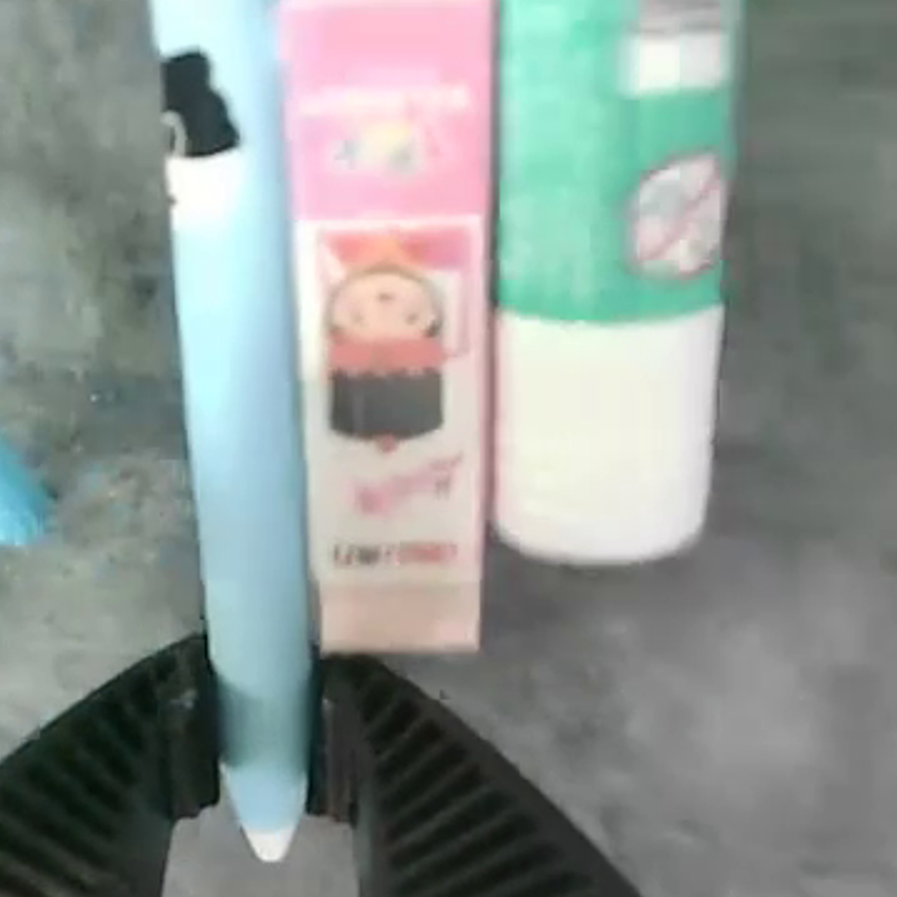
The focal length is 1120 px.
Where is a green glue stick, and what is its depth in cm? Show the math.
Position in the image: (608, 228)
Endpoints: (498, 232), (725, 232)
Span in the image = 725 − 498 = 227 px
Real span ≈ 2.0 cm
Distance from the camera = focal length × real span ÷ span in the image = 1120 × 2.0 ÷ 227 = 9.9 cm
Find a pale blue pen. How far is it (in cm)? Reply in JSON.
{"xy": [233, 276], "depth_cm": 9.7}
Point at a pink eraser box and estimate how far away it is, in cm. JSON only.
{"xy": [383, 326], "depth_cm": 10.0}
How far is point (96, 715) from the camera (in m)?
0.111
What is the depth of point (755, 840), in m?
0.140
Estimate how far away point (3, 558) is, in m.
0.127
